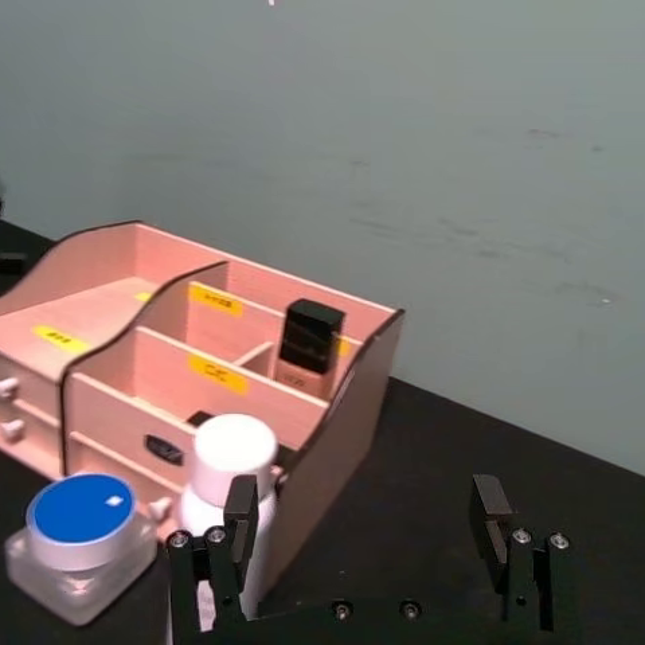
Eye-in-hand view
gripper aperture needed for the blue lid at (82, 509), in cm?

I'd say 5.4 cm.

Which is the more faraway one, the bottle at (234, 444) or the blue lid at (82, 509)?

My answer is the blue lid.

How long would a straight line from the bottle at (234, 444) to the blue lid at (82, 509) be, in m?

I get 0.124 m.

